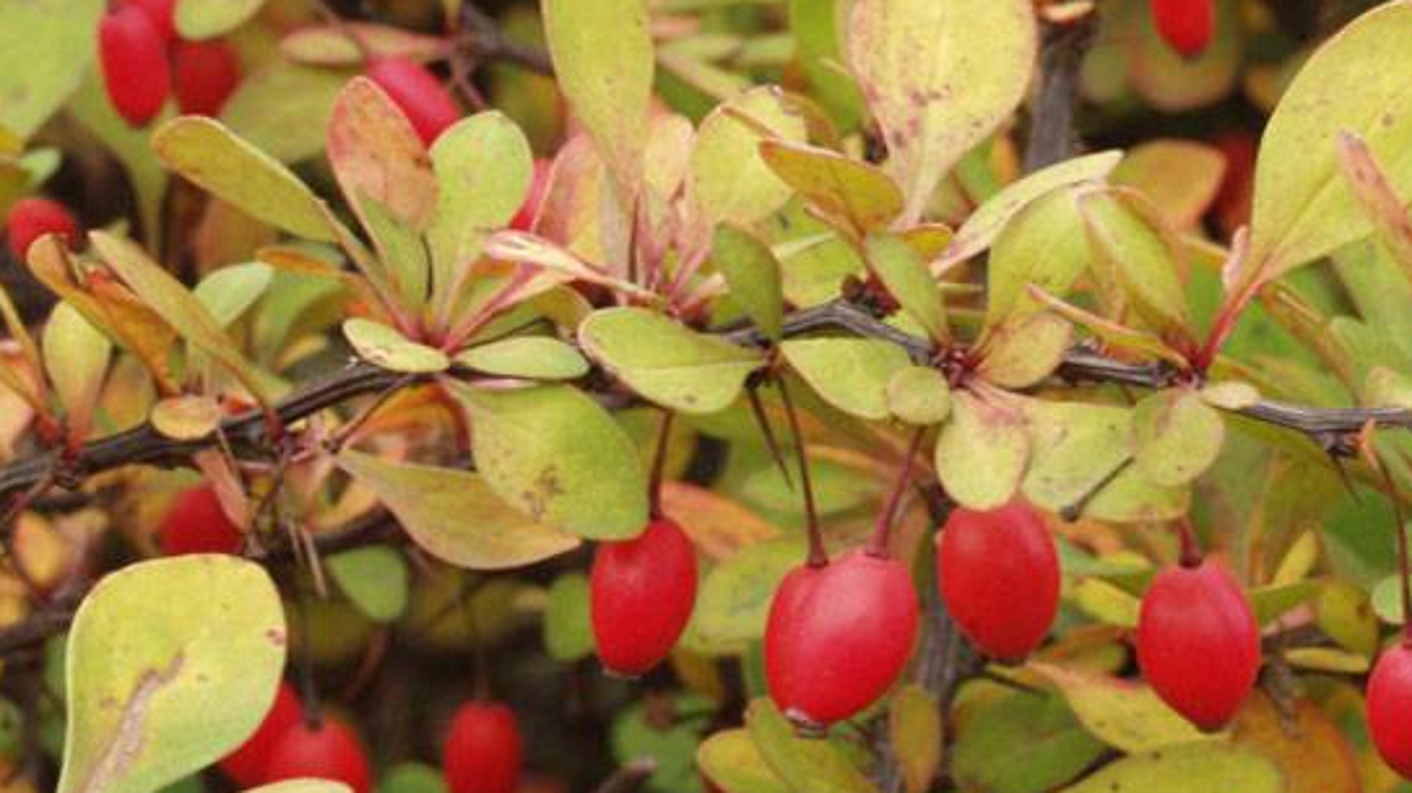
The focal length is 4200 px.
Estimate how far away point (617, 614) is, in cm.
24.8
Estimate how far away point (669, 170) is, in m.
0.252
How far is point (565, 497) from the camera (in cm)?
24.2
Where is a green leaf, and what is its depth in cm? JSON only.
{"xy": [154, 695], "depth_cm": 23.4}
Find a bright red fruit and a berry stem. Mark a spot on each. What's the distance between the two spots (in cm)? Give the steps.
Bright red fruit: at (838, 635), depth ≈ 23.9 cm
Berry stem: at (804, 479), depth ≈ 24.8 cm
Difference across the image ≈ 0.9 cm
Depth difference = 24.8 − 23.9 = 0.9 cm
Distance = √(difference across the image² + depth difference²) = √(0.9² + 0.9²) = 1.3 cm
